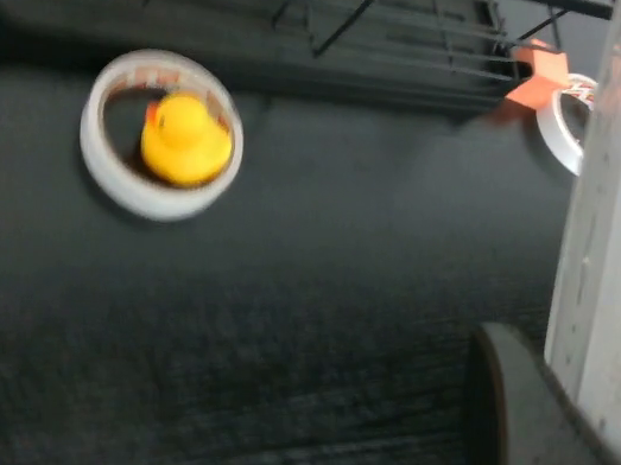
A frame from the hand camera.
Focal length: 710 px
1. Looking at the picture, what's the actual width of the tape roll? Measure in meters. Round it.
0.10
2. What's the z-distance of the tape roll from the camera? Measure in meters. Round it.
0.41
